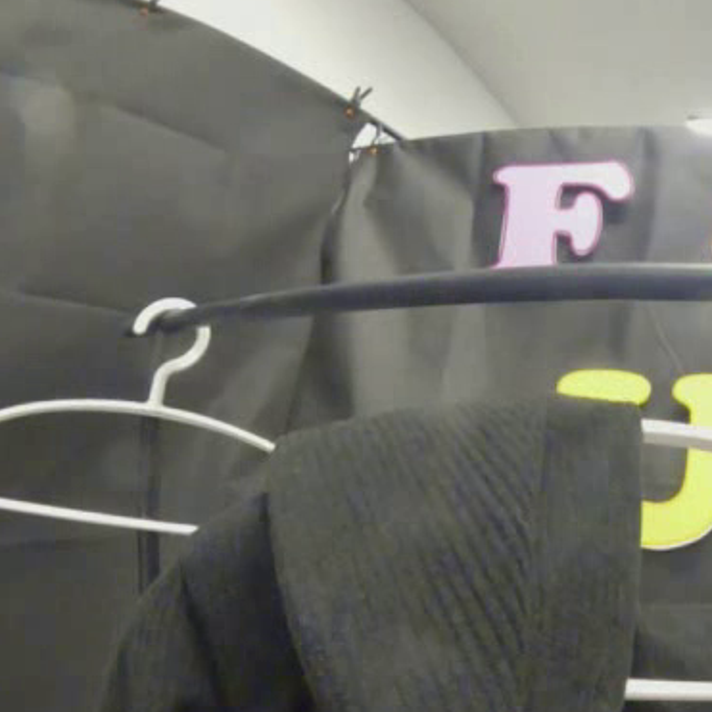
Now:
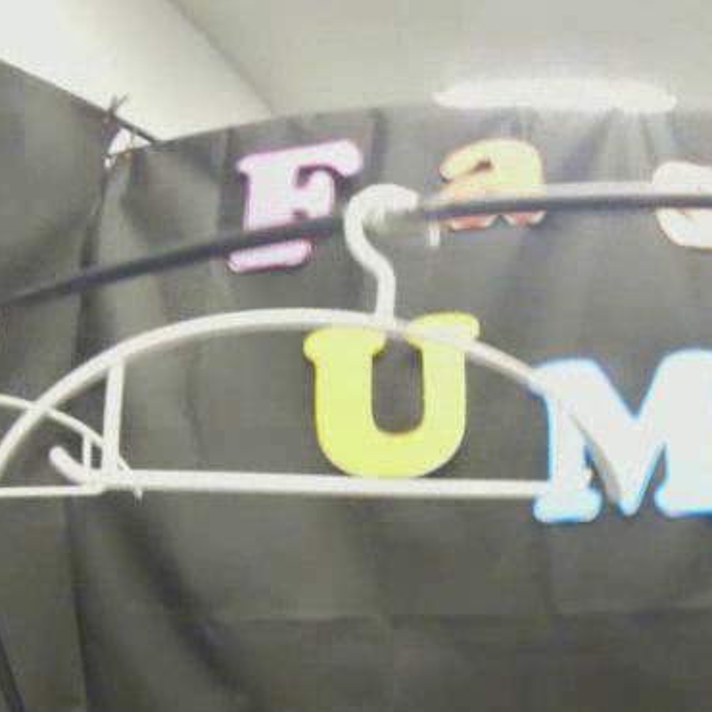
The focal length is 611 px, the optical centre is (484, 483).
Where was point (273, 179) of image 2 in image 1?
[533, 195]
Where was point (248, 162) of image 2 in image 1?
[506, 173]
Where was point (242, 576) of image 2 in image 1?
hidden
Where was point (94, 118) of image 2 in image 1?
[336, 107]
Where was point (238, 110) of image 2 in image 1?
[489, 123]
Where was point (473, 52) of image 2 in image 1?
out of view
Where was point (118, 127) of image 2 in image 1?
[362, 120]
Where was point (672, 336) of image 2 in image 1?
out of view
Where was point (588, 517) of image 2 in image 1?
out of view
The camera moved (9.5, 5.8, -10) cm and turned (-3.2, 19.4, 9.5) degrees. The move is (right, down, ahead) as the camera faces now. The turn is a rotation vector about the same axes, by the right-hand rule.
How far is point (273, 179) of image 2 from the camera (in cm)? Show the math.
Same point in image 1: (533, 195)
Lens distortion: too large to triangulate
Depth by eye ≈ 121.6 cm
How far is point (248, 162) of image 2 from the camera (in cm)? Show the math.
Same point in image 1: (506, 173)
Lens distortion: too large to triangulate
Depth by eye ≈ 122.3 cm
